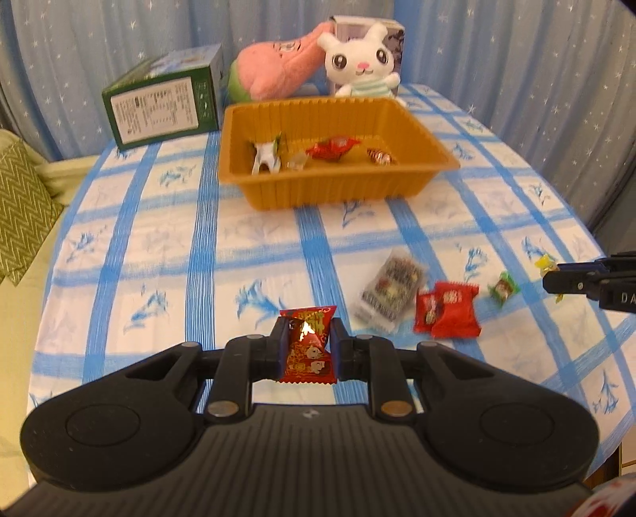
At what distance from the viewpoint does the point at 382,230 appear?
332 millimetres

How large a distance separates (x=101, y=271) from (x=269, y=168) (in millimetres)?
240

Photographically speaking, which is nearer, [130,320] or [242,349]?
[242,349]

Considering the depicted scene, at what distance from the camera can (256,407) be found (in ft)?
0.20

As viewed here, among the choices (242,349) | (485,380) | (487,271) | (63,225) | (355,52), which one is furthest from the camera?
(355,52)

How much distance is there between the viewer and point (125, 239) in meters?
0.31

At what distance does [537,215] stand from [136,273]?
1.811 ft

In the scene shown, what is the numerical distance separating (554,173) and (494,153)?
2.574ft

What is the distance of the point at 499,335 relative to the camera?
244 millimetres

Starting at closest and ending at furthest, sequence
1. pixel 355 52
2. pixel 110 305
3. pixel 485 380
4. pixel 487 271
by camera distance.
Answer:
pixel 485 380 → pixel 110 305 → pixel 487 271 → pixel 355 52

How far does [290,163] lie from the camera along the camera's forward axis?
1.254 feet

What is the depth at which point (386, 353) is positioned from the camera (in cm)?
9.2

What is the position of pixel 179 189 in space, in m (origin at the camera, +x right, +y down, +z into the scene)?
(-0.178, -0.086, 0.372)

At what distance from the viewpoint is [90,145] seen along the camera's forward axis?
879mm

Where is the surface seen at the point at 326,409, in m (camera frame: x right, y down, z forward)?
(0.004, 0.036, 0.061)

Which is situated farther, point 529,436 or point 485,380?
point 485,380

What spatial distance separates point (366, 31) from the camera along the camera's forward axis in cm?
43.1

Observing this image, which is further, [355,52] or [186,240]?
[355,52]

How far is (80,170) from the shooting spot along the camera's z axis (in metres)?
0.78

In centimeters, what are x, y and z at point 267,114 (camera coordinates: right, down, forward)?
(-6.5, -20.7, 41.2)

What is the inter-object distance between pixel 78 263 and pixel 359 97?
474 mm

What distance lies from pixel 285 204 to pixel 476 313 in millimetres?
239

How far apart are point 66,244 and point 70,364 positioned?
0.590 feet
